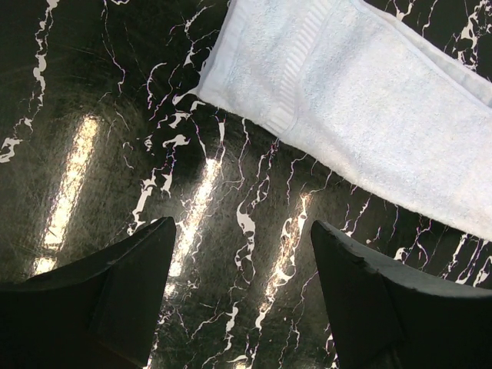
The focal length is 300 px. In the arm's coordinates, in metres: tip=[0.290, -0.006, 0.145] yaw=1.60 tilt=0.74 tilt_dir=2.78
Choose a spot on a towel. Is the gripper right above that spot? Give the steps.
Towel: pixel (332, 74)
Going straight down, the gripper lands at: (196, 181)
Offset right in the image ≈ 0.132 m
Offset up in the image ≈ 0.100 m
Image right, in the arm's axes = (cos(yaw), sin(yaw)) = (cos(1.60), sin(1.60)) = (-0.029, 1.000)
Image up, in the arm's axes = (-sin(yaw), cos(yaw)) = (-1.000, -0.029)
Move = offset right * image right + offset up * image up = 0.132 * (-0.029, 1.000) + 0.100 * (-1.000, -0.029) = (-0.104, 0.129) m
Goal = tip + move = (0.290, -0.006) + (-0.104, 0.129) = (0.186, 0.123) m
Length of the move = sqrt((-0.104)^2 + 0.129^2) = 0.166 m
Lined up (within 0.02 m)? 0.166 >= 0.02, so no
